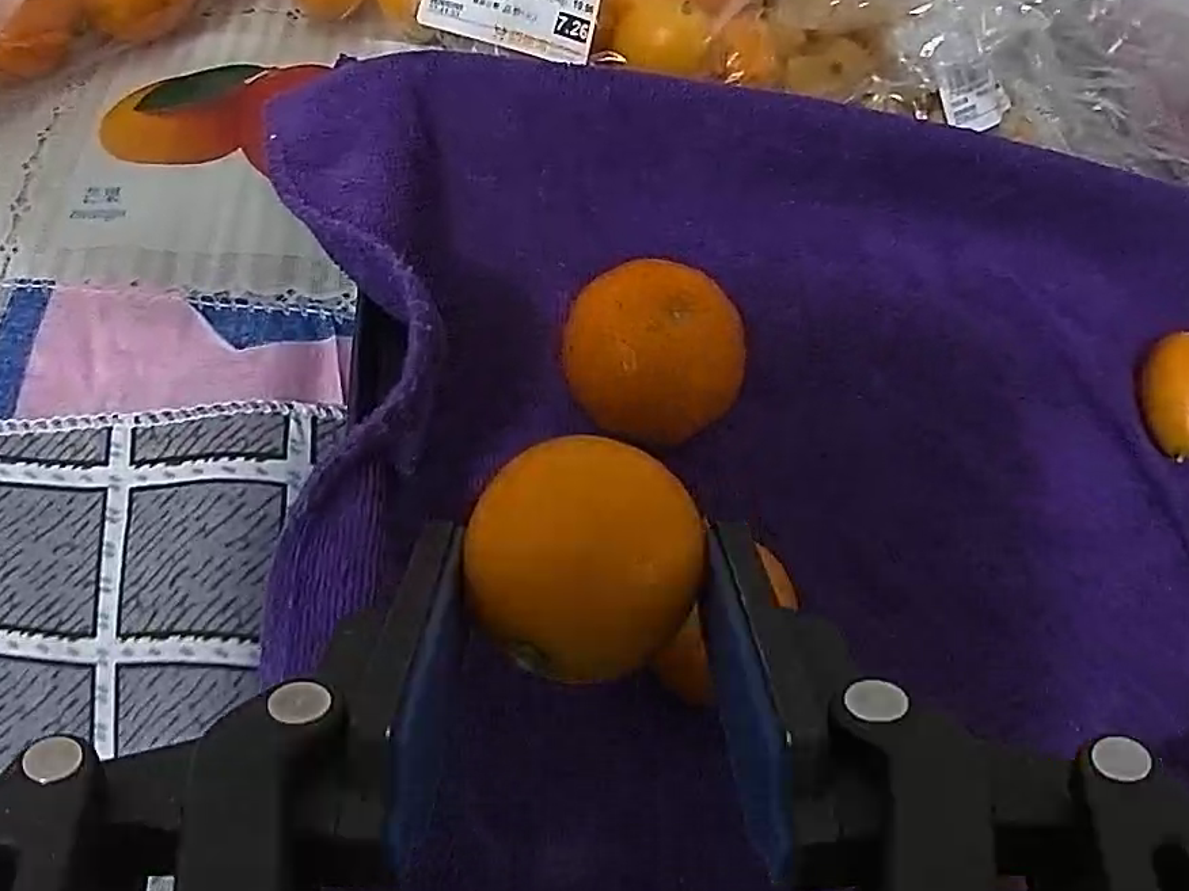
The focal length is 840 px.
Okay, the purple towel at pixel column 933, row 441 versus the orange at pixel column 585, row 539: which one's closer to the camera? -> The orange
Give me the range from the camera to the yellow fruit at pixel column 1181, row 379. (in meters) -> 0.214 meters
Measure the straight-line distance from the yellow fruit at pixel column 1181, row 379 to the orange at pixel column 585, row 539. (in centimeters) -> 21.9 centimeters
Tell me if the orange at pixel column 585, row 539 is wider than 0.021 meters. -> Yes
